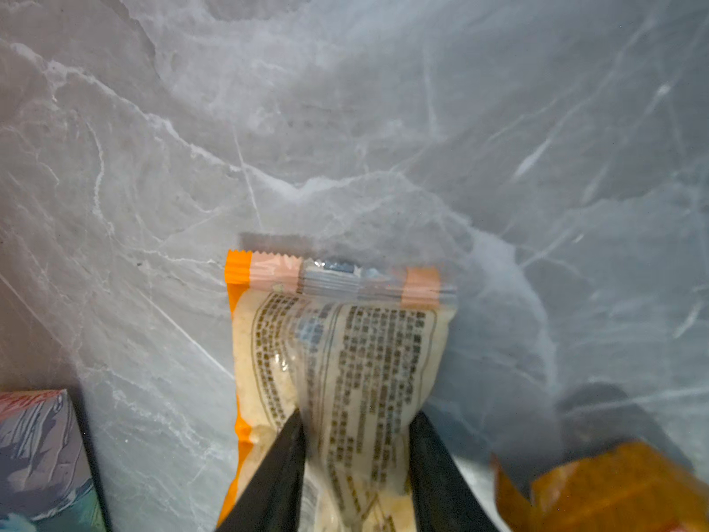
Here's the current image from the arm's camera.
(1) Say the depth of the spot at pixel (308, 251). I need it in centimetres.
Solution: 10.5 centimetres
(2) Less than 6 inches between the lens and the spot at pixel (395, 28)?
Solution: yes
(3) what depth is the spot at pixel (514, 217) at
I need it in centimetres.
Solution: 8.0 centimetres
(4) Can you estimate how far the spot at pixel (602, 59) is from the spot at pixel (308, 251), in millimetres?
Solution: 93 millimetres
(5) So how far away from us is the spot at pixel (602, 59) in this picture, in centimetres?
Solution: 6.9 centimetres
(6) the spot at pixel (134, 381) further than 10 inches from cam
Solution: no
